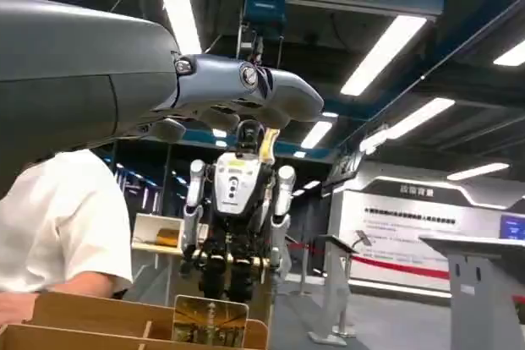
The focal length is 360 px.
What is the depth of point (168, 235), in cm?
274.8
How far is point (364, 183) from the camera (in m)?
4.568
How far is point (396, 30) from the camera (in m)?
2.093
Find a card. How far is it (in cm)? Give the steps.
Position in the image: (210, 321)
Endpoints: (173, 317), (245, 326)
Size in the image = √((245 − 173)² + (326 − 317)²) = 73 px
Physical size ≈ 5.3 cm
Distance from the camera = focal length × physical size / size in the image = 360 × 5.3 / 73 = 26.1 cm
